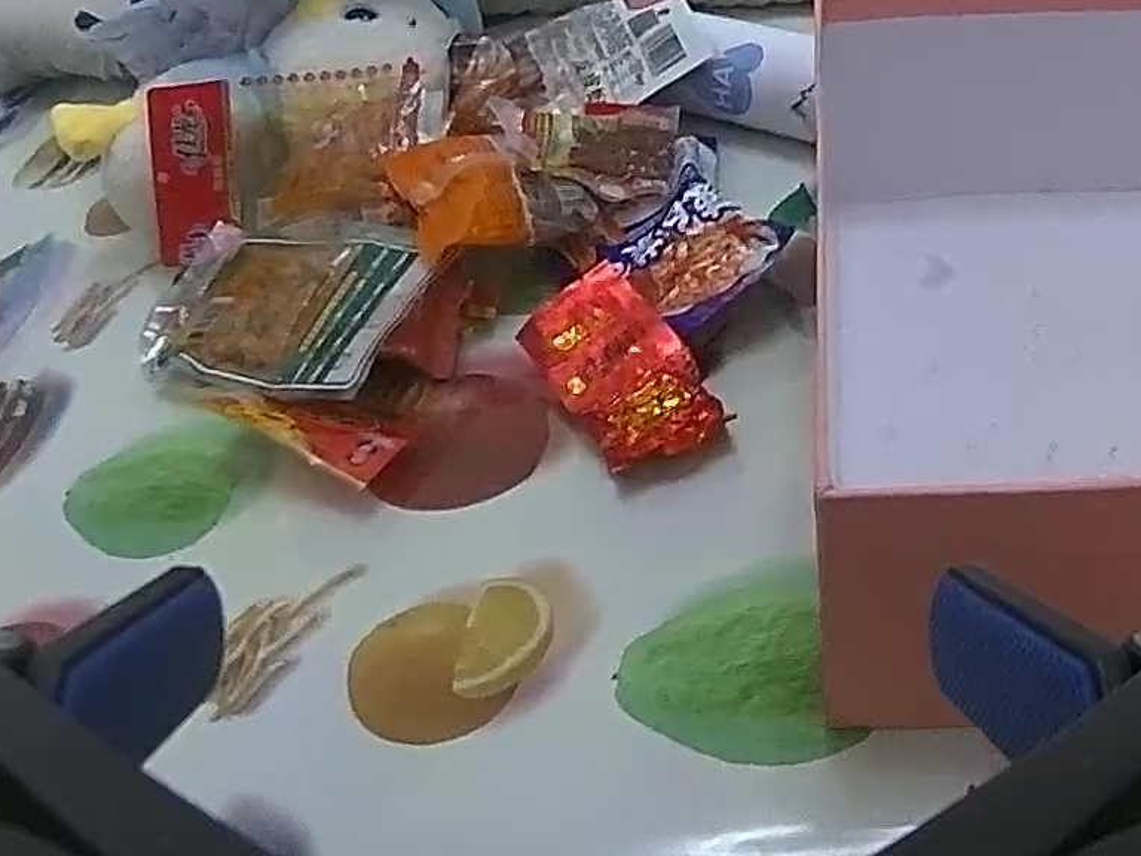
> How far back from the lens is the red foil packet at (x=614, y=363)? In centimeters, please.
About 47.2 cm
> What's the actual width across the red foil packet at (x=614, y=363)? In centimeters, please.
About 5.6 cm
